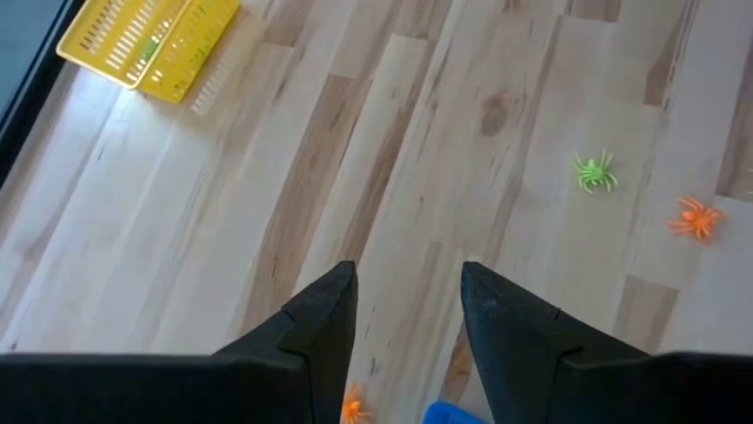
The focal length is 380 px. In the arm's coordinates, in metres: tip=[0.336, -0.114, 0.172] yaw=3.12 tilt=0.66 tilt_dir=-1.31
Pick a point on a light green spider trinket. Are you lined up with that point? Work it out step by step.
Light green spider trinket: pixel (594, 176)
Spot straight below the gripper: (446, 307)
Offset right in the image: about 0.112 m
Offset up in the image: about 0.090 m
Image right, in the arm's axes = (cos(yaw), sin(yaw)) = (cos(3.12), sin(3.12)) = (-1.000, 0.022)
Image up, in the arm's axes = (-sin(yaw), cos(yaw)) = (-0.022, -1.000)
Move = offset right * image right + offset up * image up = 0.112 * (-1.000, 0.022) + 0.090 * (-0.022, -1.000) = (-0.114, -0.088) m
New position = tip + move = (0.336, -0.114) + (-0.114, -0.088) = (0.222, -0.202) m
Distance to move = sqrt((-0.114)^2 + (-0.088)^2) = 0.144 m
Lined up (within 0.02 m)? 0.144 >= 0.02, so no
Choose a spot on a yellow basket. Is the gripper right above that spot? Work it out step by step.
Yellow basket: pixel (142, 41)
Spot straight below the gripper: (446, 307)
Offset right in the image: about -0.298 m
Offset up in the image: about 0.274 m
Image right, in the arm's axes = (cos(yaw), sin(yaw)) = (cos(3.12), sin(3.12)) = (-1.000, 0.022)
Image up, in the arm's axes = (-sin(yaw), cos(yaw)) = (-0.022, -1.000)
Move = offset right * image right + offset up * image up = -0.298 * (-1.000, 0.022) + 0.274 * (-0.022, -1.000) = (0.292, -0.281) m
New position = tip + move = (0.336, -0.114) + (0.292, -0.281) = (0.628, -0.395) m
Distance to move = sqrt(0.292^2 + (-0.281)^2) = 0.405 m
Lined up (within 0.02 m)? 0.405 >= 0.02, so no
